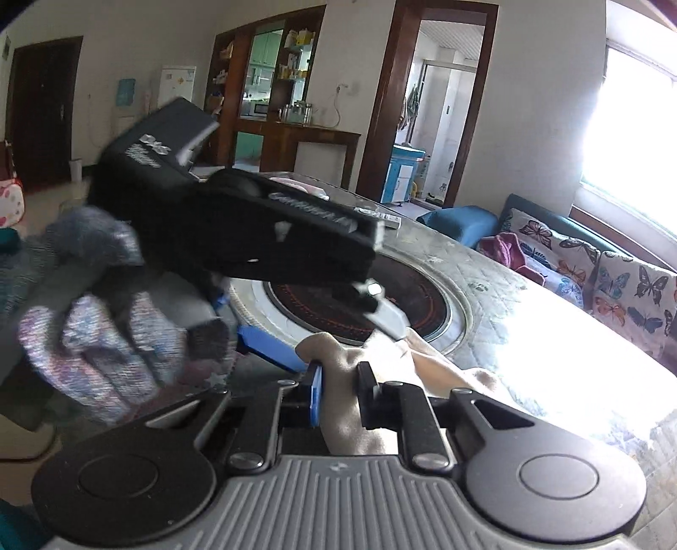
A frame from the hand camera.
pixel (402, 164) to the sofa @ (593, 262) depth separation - 1791 millimetres
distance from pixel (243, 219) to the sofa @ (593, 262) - 1859 millimetres
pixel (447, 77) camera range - 3293 millimetres
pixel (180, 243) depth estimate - 128 millimetres
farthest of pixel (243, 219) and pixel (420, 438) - pixel (243, 219)
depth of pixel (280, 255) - 131 millimetres
